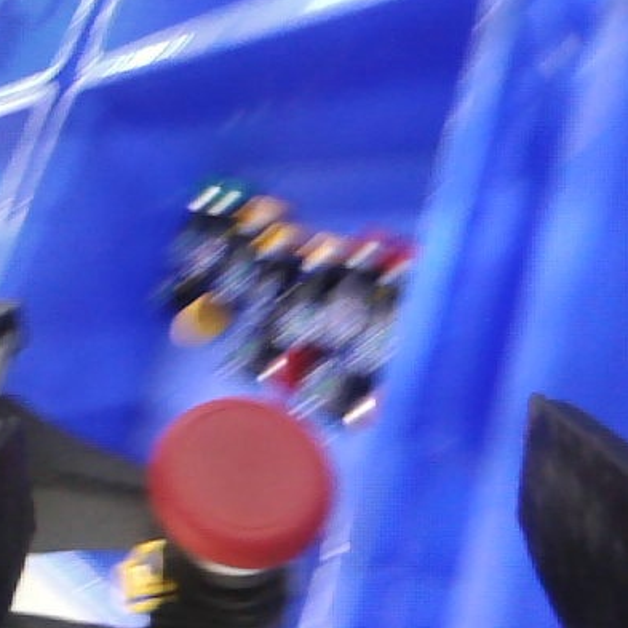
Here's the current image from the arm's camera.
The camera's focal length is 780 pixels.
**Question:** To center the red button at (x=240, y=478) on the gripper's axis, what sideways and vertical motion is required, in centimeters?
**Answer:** 0.6cm to the left, then 2.4cm down

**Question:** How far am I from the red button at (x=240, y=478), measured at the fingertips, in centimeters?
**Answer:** approx 3.9cm

